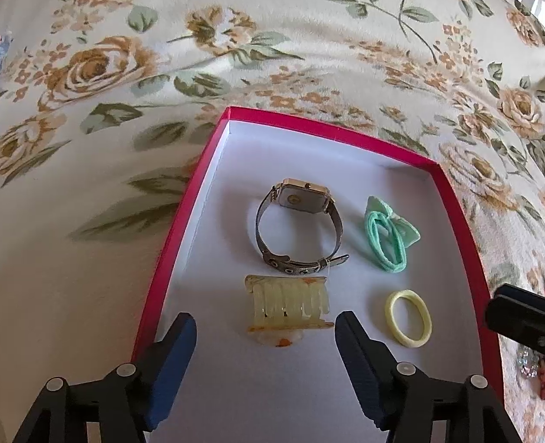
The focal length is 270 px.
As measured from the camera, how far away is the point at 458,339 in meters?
0.143

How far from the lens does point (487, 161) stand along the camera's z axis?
0.299m

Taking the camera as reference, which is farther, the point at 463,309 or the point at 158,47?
the point at 158,47

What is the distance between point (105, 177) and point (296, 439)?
0.756 ft

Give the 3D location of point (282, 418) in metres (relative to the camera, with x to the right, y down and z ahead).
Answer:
(0.006, 0.098, 0.107)

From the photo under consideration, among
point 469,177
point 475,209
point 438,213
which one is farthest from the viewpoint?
point 469,177

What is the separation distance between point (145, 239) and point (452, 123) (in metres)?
0.444

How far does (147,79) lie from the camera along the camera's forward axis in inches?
10.97

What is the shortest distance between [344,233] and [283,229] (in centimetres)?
4.3

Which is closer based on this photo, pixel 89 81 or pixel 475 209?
pixel 475 209

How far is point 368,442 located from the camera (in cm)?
10.1

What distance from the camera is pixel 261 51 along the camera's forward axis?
33.5 cm

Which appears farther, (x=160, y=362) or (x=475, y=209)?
(x=475, y=209)

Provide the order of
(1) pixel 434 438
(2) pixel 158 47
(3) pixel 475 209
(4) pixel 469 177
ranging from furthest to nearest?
(2) pixel 158 47, (4) pixel 469 177, (3) pixel 475 209, (1) pixel 434 438

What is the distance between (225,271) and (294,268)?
40mm

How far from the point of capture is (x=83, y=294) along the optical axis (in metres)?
0.127

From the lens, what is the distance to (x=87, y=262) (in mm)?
140

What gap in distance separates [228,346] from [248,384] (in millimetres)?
23

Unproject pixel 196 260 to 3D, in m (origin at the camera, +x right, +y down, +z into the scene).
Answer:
(-0.045, 0.023, 0.152)

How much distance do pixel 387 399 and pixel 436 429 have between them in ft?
0.357

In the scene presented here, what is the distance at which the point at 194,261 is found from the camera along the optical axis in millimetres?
152

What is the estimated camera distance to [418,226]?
0.660 feet

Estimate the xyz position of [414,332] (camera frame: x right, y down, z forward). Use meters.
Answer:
(0.093, 0.069, 0.145)
